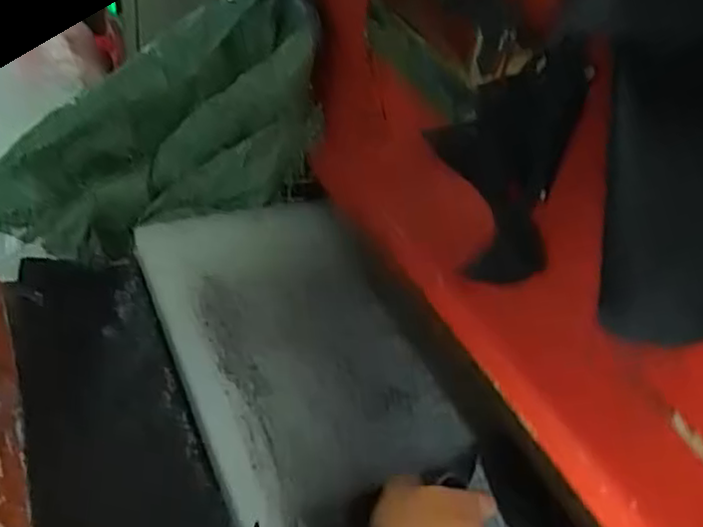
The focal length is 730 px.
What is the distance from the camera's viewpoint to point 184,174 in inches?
28.80

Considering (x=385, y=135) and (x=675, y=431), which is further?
(x=385, y=135)

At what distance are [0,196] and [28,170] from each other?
3.9 centimetres

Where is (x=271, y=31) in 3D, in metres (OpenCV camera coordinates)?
(-0.075, -0.218, 0.686)

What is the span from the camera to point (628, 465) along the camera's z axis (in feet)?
1.615

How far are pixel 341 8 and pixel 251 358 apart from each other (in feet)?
1.147

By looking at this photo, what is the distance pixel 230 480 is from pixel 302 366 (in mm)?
125

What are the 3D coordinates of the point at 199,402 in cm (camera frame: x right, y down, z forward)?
(-12.6, 11.6, 60.4)

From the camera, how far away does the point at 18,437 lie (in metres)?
0.551

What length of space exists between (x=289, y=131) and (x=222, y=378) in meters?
0.256

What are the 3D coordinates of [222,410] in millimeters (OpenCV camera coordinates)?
(-104, 119, 585)

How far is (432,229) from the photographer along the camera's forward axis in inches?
31.49

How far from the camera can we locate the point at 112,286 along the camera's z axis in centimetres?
67.4

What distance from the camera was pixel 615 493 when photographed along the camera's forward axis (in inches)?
19.65

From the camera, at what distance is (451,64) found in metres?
0.750

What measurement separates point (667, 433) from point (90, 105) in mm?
592

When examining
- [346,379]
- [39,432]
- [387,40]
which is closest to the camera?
[39,432]

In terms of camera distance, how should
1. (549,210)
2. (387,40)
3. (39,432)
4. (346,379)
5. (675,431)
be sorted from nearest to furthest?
(675,431) → (549,210) → (39,432) → (346,379) → (387,40)

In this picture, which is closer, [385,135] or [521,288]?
[521,288]

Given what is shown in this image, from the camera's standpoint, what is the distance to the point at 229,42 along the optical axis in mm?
707

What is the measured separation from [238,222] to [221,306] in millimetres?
105

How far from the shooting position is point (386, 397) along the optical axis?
2.038 feet

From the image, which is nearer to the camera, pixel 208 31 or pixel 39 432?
pixel 39 432
